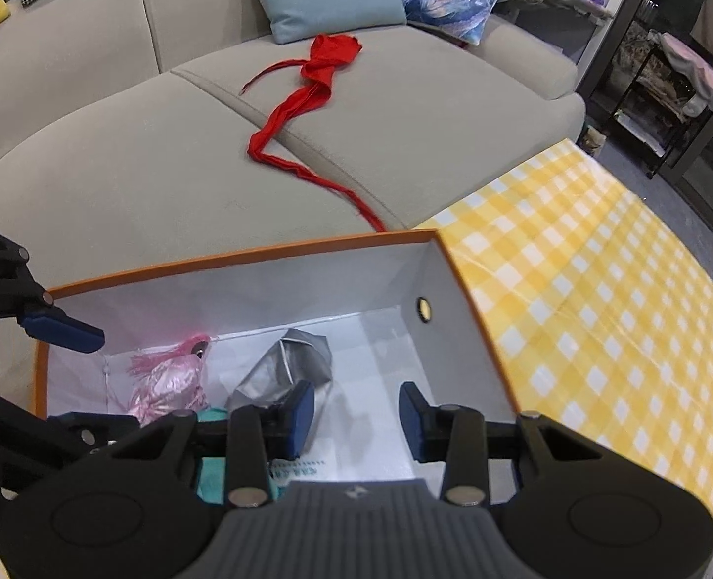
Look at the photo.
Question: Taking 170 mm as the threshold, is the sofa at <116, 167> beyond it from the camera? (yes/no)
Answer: yes

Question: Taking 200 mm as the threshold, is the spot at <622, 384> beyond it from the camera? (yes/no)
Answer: yes

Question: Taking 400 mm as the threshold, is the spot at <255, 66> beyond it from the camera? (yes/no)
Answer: yes

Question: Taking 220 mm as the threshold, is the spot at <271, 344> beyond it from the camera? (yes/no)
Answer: yes

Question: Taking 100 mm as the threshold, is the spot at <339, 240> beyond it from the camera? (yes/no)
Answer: yes

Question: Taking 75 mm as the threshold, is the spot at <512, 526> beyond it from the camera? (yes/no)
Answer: no

